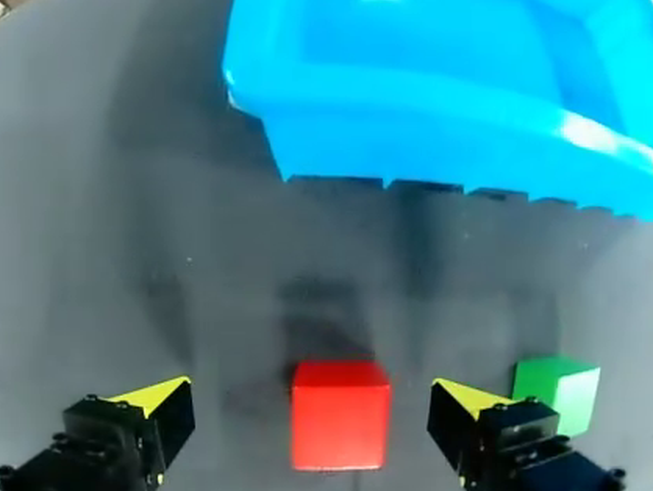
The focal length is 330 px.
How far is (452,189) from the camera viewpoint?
125mm

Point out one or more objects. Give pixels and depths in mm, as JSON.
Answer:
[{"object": "green cube", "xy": [556, 393], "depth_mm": 92}, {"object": "blue box", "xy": [452, 52], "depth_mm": 129}, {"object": "red cube", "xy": [339, 412], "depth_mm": 87}]

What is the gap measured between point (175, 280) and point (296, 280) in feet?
0.15

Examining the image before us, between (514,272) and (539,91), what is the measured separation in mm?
97

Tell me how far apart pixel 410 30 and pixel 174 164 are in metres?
0.12

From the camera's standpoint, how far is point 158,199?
11.7 centimetres

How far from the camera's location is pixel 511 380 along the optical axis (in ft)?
0.39

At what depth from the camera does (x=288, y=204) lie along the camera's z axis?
0.12 metres

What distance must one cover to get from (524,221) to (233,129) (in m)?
0.13

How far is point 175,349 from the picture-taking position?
0.365ft

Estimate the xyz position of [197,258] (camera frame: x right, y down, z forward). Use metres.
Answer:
(-0.048, 0.005, 0.116)

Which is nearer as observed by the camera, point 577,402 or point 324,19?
point 577,402

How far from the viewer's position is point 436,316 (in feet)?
0.39

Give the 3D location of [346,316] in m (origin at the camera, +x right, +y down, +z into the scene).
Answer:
(0.007, 0.026, 0.117)

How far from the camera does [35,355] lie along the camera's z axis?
0.341 ft

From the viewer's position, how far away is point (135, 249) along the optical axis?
0.11m
